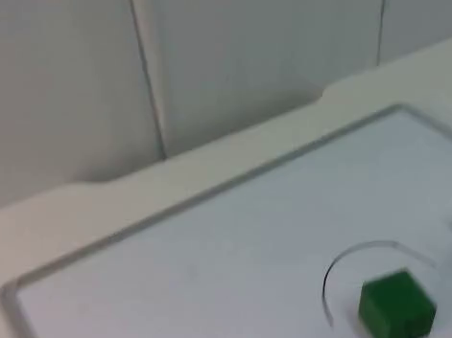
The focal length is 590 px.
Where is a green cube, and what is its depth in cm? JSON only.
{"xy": [397, 312], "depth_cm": 52.2}
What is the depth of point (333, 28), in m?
0.899
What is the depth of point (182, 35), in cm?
74.5
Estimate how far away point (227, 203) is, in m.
0.707
